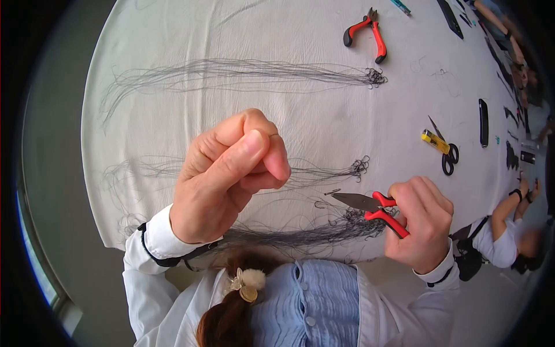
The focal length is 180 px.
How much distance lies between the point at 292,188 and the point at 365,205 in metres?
0.115

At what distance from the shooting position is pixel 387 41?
0.646 feet

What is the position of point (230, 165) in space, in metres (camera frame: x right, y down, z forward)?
(-0.030, -0.005, 0.087)

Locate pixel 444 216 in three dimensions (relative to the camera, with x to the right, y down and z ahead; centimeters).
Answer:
(13.2, 3.5, 10.5)

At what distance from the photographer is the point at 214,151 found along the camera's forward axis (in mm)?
98

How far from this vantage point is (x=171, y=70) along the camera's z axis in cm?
17.8

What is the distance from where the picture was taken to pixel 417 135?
0.240 m

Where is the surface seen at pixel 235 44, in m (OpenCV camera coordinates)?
(-0.072, -0.175, 0.183)

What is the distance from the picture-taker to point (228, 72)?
0.192 m

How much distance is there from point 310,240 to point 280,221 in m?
0.057

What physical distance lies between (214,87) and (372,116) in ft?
0.713

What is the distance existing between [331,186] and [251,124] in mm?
172

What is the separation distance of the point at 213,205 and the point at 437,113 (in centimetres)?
38.0

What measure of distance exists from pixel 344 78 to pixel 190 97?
20.8 cm

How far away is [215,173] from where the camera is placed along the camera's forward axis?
0.291 feet

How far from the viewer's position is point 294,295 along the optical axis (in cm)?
16.7

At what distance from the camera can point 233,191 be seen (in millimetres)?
131

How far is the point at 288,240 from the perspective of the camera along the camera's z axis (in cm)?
25.2
